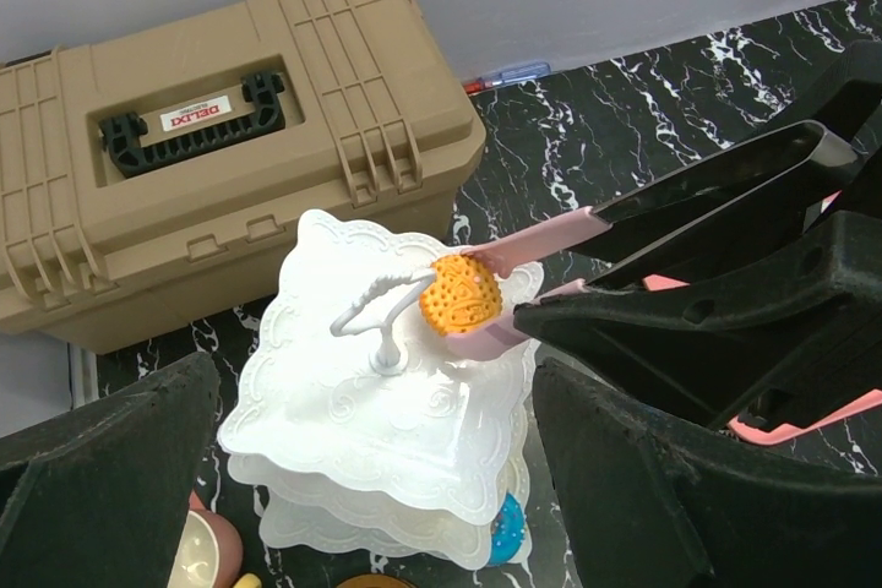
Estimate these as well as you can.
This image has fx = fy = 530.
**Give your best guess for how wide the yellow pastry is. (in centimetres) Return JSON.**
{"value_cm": 4.2}

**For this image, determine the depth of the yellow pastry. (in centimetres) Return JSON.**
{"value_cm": 27.4}

